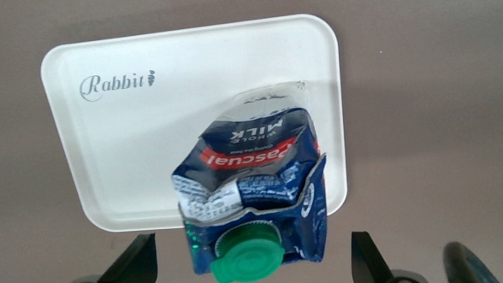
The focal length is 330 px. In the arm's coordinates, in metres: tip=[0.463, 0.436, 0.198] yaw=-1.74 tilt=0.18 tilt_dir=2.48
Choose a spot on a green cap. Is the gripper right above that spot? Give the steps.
Green cap: pixel (250, 250)
Going straight down, the gripper lands at: (254, 238)
Gap right in the picture ≈ 0.000 m
Gap up in the picture ≈ 0.004 m
Picture right, in the arm's axes = (cos(yaw), sin(yaw)) = (cos(-1.74), sin(-1.74)) = (-0.168, -0.986)
Picture up, in the arm's axes = (-sin(yaw), cos(yaw)) = (0.986, -0.168)
Move = gap right × picture right + gap up × picture up = 0.000 × (-0.168, -0.986) + 0.004 × (0.986, -0.168) = (0.004, -0.001) m
New position = tip + move = (0.463, 0.436) + (0.004, -0.001) = (0.467, 0.435) m
Distance to move = √(0.004² + (-0.001)²) = 0.004 m
Lined up (within 0.02 m)? 0.004 < 0.02, so yes
